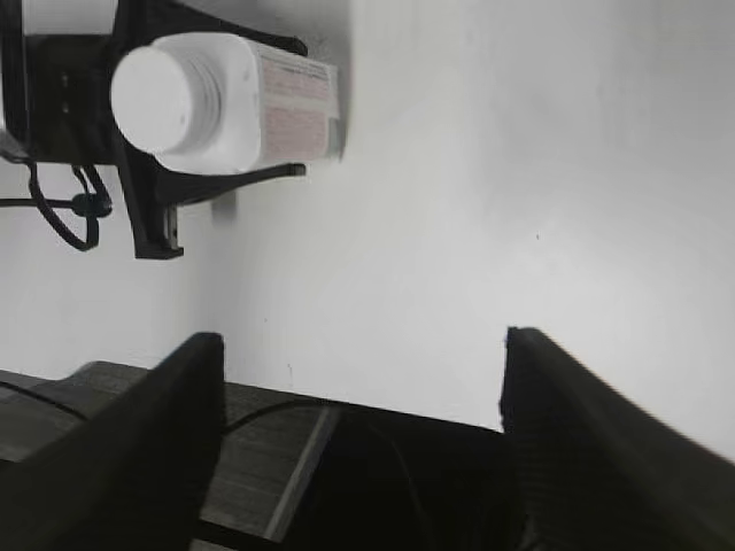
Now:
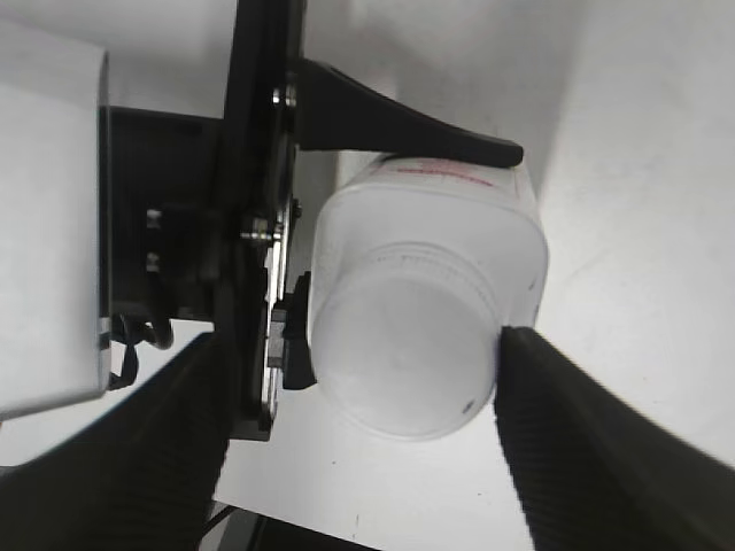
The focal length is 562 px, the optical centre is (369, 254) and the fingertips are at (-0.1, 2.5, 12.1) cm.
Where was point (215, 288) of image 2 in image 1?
[107, 126]
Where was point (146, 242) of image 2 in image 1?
[62, 97]
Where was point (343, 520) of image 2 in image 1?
[281, 372]
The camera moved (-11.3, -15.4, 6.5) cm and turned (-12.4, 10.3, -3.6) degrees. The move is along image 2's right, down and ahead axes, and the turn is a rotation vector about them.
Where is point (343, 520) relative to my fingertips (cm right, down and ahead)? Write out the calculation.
Match in image 1: (281, 372)
Lens distortion: small
Without the rotation = (281, 372) rotated by (12.4, -10.3, 3.6) degrees = (172, 242)
Parallax in y = 242 - 520 = -278 px
Pixels from centre = 242 - 254 = -12 px
Depth = (focal length · move down - pixels from centre · move ahead) / parallax = (562 · (-15.4) - (-12) · 6.5) / (-278) = (-8654.8 - (-78)) / (-278) = -8576.8 / (-278) = 30.9 cm
Right of the camera = (x - centre x) · depth / focal length = (343 - 369) · 30.9 / 562 = -1.4 cm
Down from the camera = (y - centre y) · depth / focal length = (520 - 254) · 30.9 / 562 = 14.6 cm
Offset = (right, down, depth) - fingertips = (-1.4, 14.6, 30.9) - (-0.1, 2.5, 12.1) = (-1.3, 12.1, 18.8) cm
Between the fingers? no
